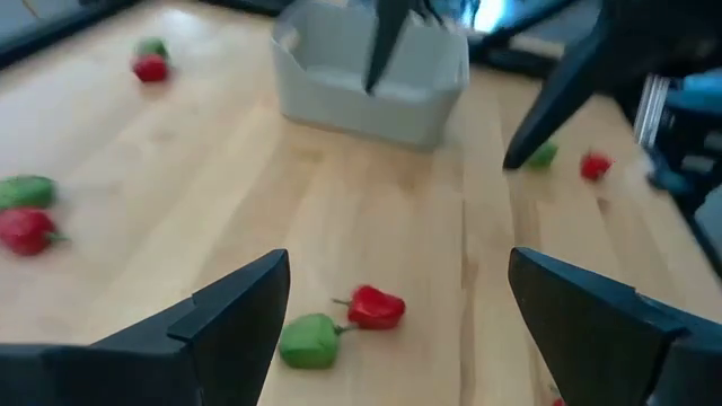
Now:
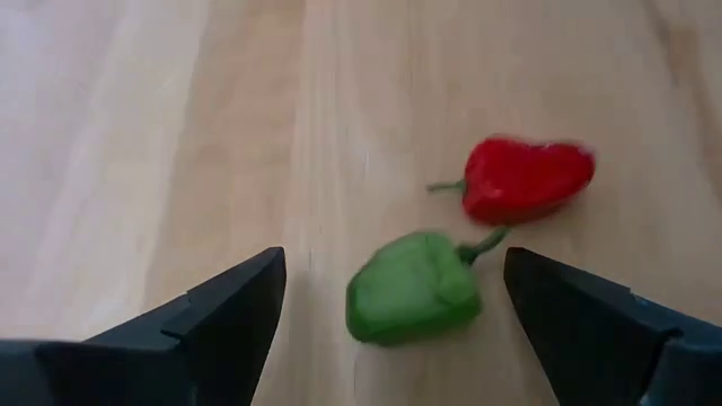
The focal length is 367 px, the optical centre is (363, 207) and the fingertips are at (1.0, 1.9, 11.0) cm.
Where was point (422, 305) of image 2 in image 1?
[311, 343]
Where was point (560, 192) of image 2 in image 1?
[386, 316]
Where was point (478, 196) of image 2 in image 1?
[354, 309]
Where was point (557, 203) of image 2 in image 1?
[386, 322]
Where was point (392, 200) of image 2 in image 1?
[315, 300]
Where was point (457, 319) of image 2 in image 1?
[324, 355]
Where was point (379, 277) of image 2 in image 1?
[297, 327]
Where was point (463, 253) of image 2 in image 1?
[336, 328]
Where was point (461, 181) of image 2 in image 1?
[350, 301]
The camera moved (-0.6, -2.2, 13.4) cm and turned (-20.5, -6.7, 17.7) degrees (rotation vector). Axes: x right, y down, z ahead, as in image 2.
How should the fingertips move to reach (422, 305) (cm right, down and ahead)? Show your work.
Match in image 1: (311, 343)
Lens distortion: small
Without the rotation = (311, 343) rotated by (20.5, 6.7, -17.7) degrees = (377, 210)
Shift in y = 210 − 305 = -95 px
Pixels from centre = 210 − 207 = 3 px
Depth = (focal length × move down − pixels from centre × move ahead) ÷ shift = (367 × (-2.2) − 3 × 13.4) ÷ (-95) = (-807.4 − 40.2) ÷ (-95) = -847.6 ÷ (-95) = 8.9 cm
Right of the camera = (x − centre x) × depth ÷ focal length = (422 − 363) × 8.9 ÷ 367 = 1.4 cm
Down from the camera = (y − centre y) × depth ÷ focal length = (305 − 207) × 8.9 ÷ 367 = 2.4 cm
Offset = (right, down, depth) − fingertips = (1.4, 2.4, 8.9) − (1.0, 1.9, 11.0) = (0.4, 0.5, -2.1) cm
Would the fingertips close on that exact spot? yes
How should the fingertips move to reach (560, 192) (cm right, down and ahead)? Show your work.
Match in image 1: (386, 316)
Lens distortion: small
Without the rotation = (386, 316) rotated by (20.5, 6.7, -17.7) degrees = (439, 166)
Shift in x = 439 − 560 = -121 px
Pixels from centre = 439 − 363 = 76 px
Depth = (focal length × move right − pixels from centre × move ahead) ÷ shift = (367 × (-0.6) − 76 × 13.4) ÷ (-121) = (-220.2 − 1018.4) ÷ (-121) = -1238.6 ÷ (-121) = 10.2 cm
Right of the camera = (x − centre x) × depth ÷ focal length = (560 − 363) × 10.2 ÷ 367 = 5.5 cm
Down from the camera = (y − centre y) × depth ÷ focal length = (192 − 207) × 10.2 ÷ 367 = -0.4 cm
Offset = (right, down, depth) − fingertips = (5.5, -0.4, 10.2) − (1.0, 1.9, 11.0) = (4.5, -2.3, -0.8) cm
Would the fingertips close on that exact spot? no
